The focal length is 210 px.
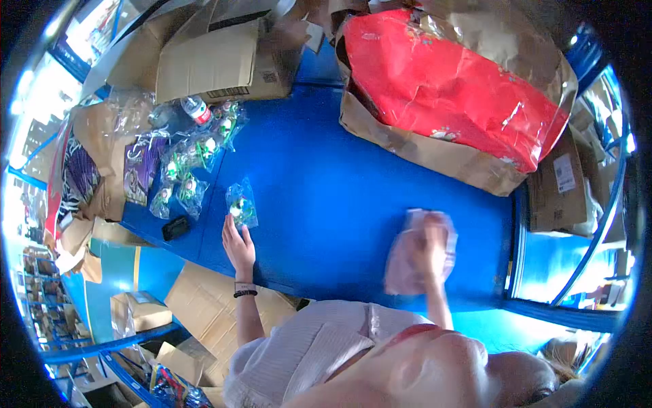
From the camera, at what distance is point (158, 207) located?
1.769 feet

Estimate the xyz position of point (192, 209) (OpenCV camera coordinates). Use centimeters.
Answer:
(-37.1, 1.8, 51.9)

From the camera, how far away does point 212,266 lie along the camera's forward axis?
1.967 feet

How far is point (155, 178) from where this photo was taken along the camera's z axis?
1.801 ft

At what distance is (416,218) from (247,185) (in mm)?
437

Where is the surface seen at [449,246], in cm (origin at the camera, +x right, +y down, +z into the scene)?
(31.7, 10.9, 43.7)

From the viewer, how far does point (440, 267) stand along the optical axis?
16.80 inches

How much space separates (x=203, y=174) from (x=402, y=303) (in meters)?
0.652

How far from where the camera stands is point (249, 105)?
577mm

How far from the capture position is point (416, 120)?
13.62 inches

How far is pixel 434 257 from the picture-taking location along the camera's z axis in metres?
0.432

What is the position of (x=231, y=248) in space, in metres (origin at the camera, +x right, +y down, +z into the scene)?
(-0.222, 0.112, 0.470)

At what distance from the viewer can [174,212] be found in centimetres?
53.4

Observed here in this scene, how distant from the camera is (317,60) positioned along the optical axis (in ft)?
1.800
